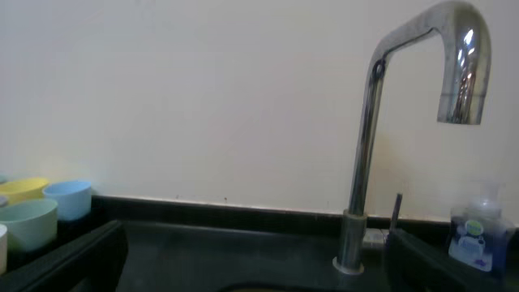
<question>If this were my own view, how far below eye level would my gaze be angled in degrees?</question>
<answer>13</answer>
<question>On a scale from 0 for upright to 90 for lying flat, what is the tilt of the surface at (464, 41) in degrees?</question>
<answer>29</answer>
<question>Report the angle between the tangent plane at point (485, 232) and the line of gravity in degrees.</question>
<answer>5</answer>
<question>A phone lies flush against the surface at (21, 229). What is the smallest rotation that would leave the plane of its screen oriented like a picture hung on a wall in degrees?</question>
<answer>0</answer>
